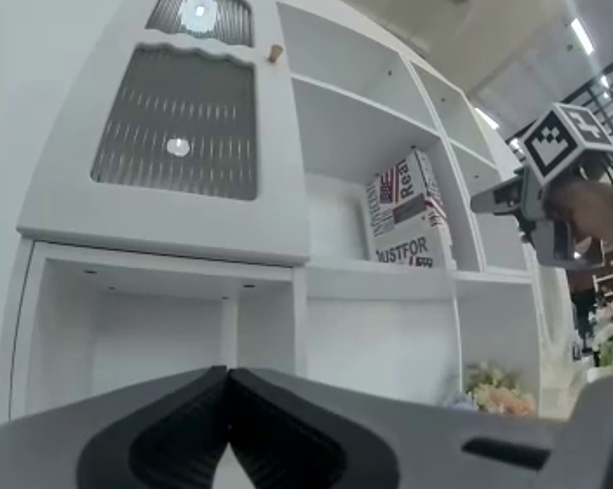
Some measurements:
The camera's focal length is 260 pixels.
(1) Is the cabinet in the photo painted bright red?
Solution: No, the cabinet is white.
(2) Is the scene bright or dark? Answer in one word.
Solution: Bright
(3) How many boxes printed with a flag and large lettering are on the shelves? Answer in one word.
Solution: One
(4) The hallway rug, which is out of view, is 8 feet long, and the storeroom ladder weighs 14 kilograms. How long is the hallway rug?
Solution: The hallway rug is 8 feet long.
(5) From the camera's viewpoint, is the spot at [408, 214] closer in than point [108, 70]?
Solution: no
